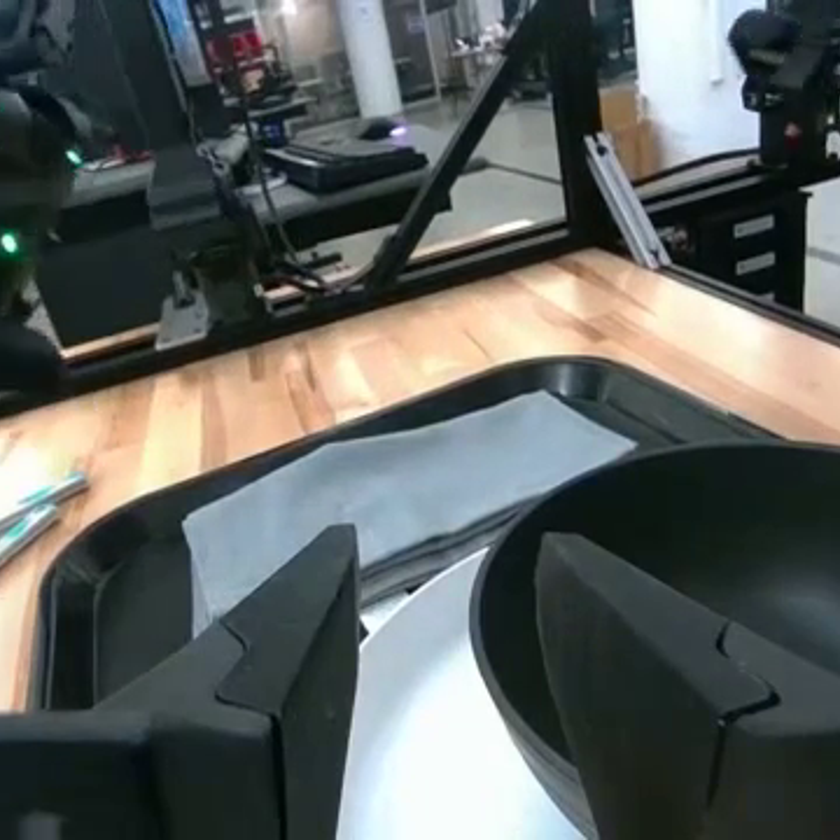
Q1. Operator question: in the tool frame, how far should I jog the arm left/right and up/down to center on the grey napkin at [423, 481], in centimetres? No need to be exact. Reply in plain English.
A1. In the tool frame, pointing the fingers straight at the grey napkin at [423, 481] calls for a shift of 1 centimetre right and 11 centimetres down.

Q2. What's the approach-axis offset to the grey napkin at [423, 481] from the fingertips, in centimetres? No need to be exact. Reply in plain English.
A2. The forward offset of the grey napkin from the gripper's fingertips along the approach axis is 27 centimetres.

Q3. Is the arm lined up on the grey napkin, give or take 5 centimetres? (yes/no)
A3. no

